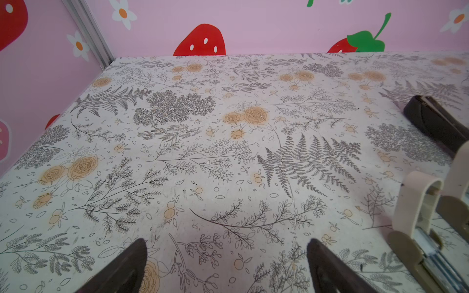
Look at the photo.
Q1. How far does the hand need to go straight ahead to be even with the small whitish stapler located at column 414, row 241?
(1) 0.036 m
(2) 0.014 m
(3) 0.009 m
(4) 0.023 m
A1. 1

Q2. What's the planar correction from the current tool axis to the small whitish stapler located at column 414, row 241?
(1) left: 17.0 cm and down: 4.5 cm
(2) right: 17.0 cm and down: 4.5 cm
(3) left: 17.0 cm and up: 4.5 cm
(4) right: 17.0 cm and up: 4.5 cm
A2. 2

